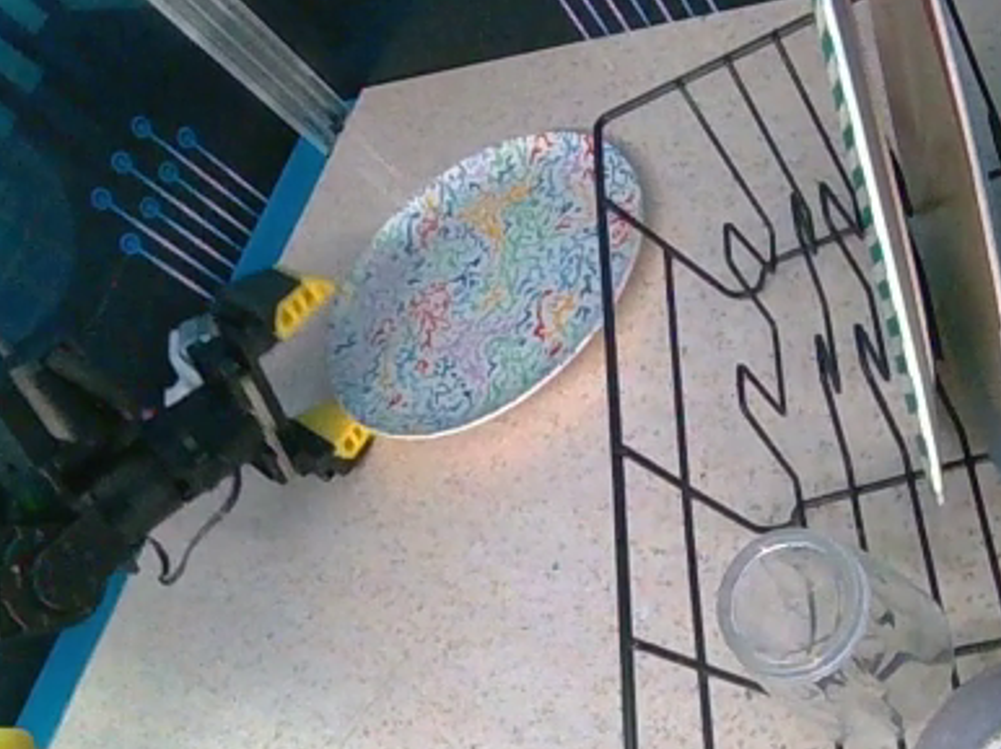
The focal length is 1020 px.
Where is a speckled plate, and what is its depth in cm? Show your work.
Position in the image: (470, 301)
Edges: (348, 410), (593, 187)
Span in the image = sqrt((593 - 348)^2 + (410 - 187)^2) = 331 px
True span: about 22.7 cm
Depth = focal length * true span / span in the image = 1020 * 22.7 / 331 = 70.0 cm
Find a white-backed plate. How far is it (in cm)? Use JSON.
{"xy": [838, 37], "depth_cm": 28.4}
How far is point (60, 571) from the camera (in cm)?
52.0
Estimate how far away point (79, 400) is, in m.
0.551
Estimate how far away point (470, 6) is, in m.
0.789
